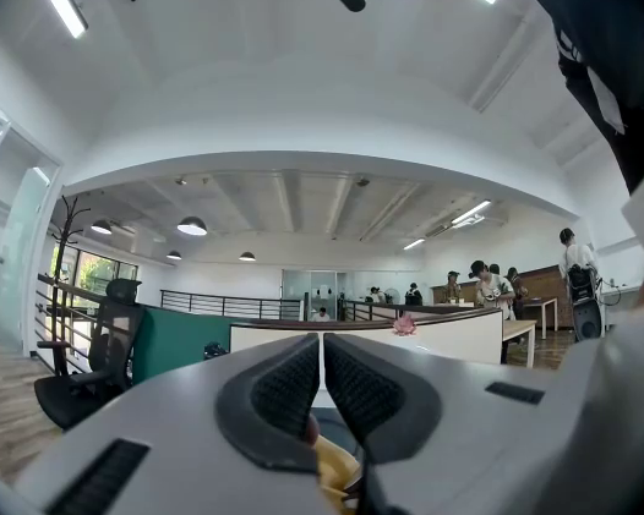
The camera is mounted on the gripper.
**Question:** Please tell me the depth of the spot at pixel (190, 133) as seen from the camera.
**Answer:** ~1.17 m

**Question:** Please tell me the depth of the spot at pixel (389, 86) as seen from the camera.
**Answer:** ~1.45 m

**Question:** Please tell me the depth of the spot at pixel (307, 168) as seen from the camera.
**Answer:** ~1.37 m

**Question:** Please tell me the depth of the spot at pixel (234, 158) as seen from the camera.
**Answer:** ~1.21 m

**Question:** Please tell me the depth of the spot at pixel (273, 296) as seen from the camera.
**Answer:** ~5.26 m

